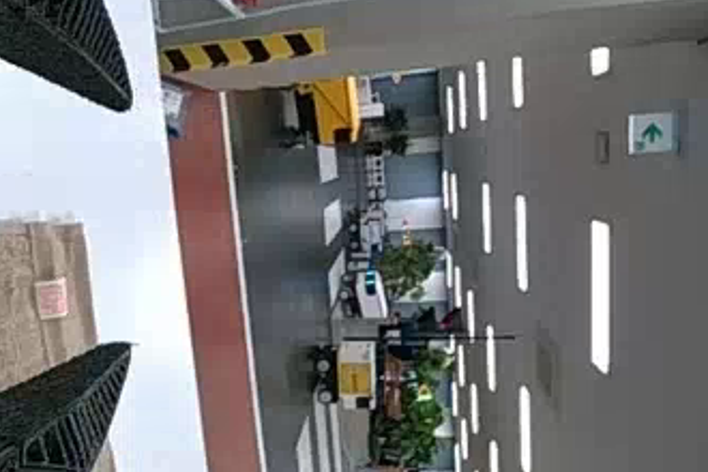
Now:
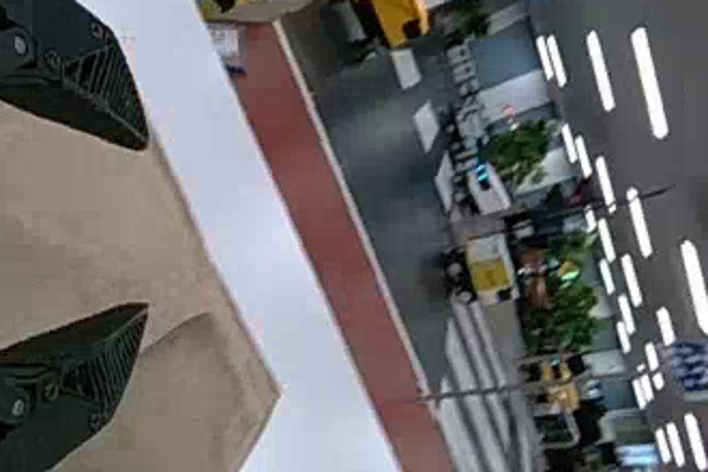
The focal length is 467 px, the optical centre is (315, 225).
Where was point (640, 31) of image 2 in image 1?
[521, 198]
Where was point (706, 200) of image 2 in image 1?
[546, 355]
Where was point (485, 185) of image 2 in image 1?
[371, 290]
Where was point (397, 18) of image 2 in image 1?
[333, 120]
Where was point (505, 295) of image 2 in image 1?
[363, 402]
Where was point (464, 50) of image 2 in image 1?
[380, 161]
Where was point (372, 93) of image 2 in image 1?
[291, 177]
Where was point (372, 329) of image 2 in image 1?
[229, 417]
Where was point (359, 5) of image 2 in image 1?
[302, 99]
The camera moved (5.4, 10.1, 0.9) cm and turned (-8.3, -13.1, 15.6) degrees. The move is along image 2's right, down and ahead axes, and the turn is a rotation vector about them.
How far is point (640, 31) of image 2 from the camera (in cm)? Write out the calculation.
Match in image 1: (521, 198)
Lens distortion: small
With the camera's turn undone = (521, 198) rotated by (8.3, 13.1, -15.6) degrees = (645, 40)
Parallax in y = 40 - 31 = 9 px, too small to triangulate
Depth by eye: about 498.9 cm
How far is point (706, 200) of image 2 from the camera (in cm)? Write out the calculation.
Match in image 1: (546, 355)
Lens distortion: small
With the camera's turn undone = (546, 355) rotated by (8.3, 13.1, -15.6) degrees = (713, 209)
Parallax in y = 209 - 200 = 9 px, too small to triangulate
Depth by eye: about 462.5 cm
